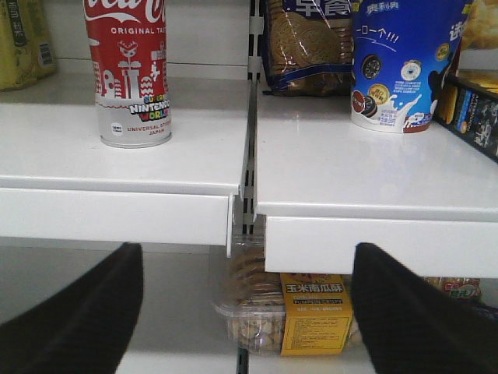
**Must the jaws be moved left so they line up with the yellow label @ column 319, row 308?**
No

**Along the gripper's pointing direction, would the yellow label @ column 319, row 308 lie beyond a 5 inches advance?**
Yes

